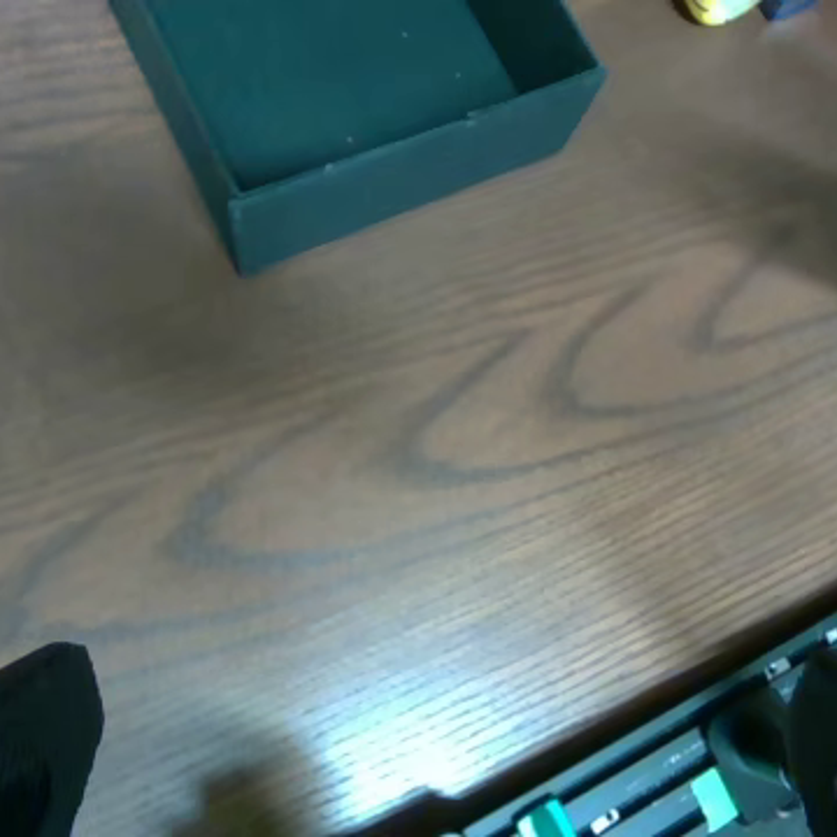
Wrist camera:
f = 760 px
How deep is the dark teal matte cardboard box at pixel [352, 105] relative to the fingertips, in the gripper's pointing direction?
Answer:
15.6 inches
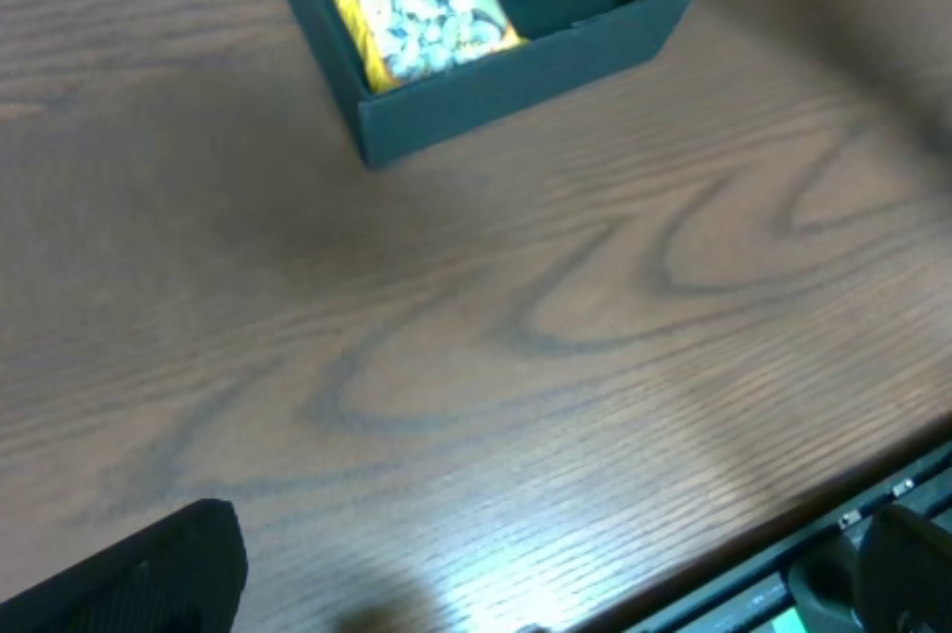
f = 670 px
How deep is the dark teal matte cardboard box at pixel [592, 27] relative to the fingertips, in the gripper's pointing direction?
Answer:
12.6 inches
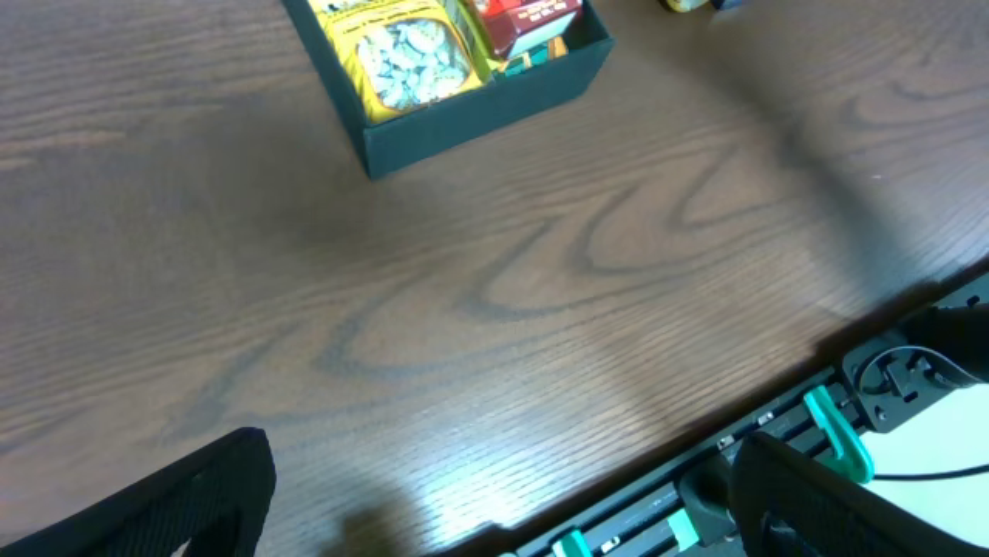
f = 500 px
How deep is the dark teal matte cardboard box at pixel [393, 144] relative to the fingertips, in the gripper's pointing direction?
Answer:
11.5 inches
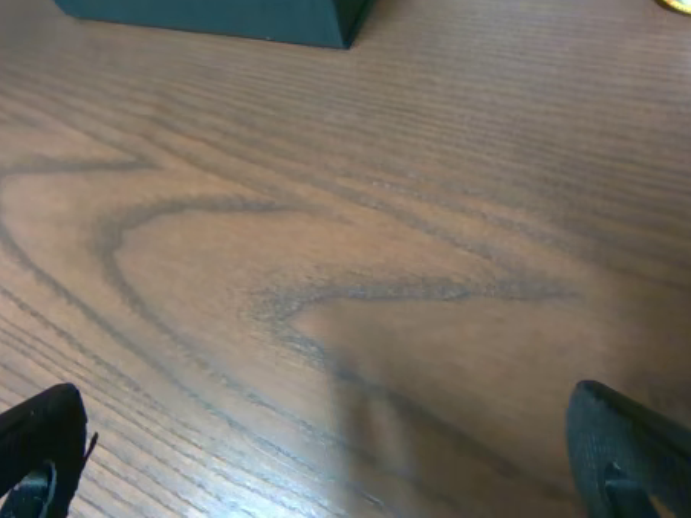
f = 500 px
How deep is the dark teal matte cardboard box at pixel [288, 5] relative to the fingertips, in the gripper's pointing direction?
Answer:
7.7 inches
